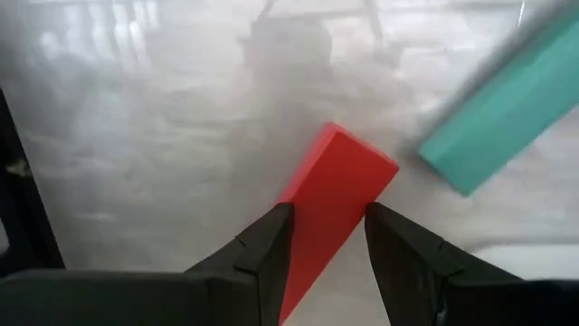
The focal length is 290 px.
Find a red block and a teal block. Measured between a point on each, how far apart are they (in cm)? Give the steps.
Red block: at (345, 173), depth ≈ 10.4 cm
Teal block: at (527, 96), depth ≈ 9.3 cm
Gap across the image ≈ 6.2 cm
Depth gap = 10.4 − 9.3 = 1.1 cm
Straight-line distance = √(gap across the image² + depth gap²) = √(6.2² + 1.1²) = 6.3 cm
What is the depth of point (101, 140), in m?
0.111
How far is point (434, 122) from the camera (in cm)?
11.0
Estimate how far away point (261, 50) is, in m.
0.101
